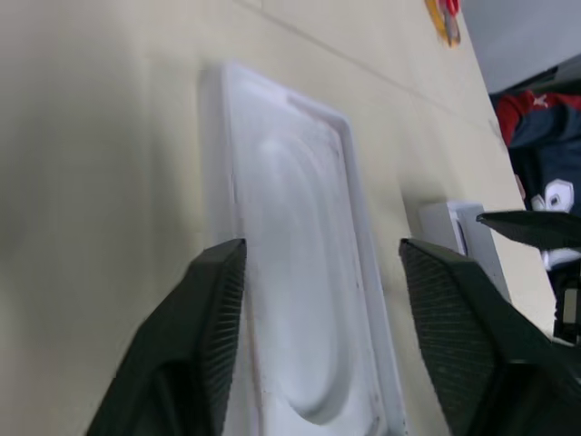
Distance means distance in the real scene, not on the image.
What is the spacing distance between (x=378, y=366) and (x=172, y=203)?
0.133 m

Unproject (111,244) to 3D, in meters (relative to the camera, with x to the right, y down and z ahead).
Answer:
(-0.062, 0.009, 0.122)

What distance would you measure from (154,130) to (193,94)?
31 millimetres

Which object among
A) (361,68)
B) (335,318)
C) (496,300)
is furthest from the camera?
(361,68)

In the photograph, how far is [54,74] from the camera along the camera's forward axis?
12.5cm

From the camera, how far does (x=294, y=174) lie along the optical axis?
202 mm

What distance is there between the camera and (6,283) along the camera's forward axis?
0.327 feet

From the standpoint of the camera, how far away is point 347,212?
0.220m

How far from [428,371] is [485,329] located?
28 mm

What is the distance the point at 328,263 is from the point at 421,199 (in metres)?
0.155

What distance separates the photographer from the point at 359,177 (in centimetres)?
22.9

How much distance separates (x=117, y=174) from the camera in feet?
0.432

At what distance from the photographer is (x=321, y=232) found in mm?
205

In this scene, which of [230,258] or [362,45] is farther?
[362,45]

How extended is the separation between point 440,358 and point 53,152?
0.427ft

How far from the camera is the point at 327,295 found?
193mm

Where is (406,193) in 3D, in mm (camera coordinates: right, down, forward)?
(96, -21, 297)

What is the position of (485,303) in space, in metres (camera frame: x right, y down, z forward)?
(0.036, 0.016, 0.065)

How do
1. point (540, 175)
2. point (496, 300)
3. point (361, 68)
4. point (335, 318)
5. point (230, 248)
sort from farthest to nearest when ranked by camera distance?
point (540, 175), point (361, 68), point (335, 318), point (230, 248), point (496, 300)

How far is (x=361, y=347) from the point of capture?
0.615 ft

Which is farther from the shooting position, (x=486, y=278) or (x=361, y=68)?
(x=361, y=68)

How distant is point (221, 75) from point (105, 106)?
5.6 cm
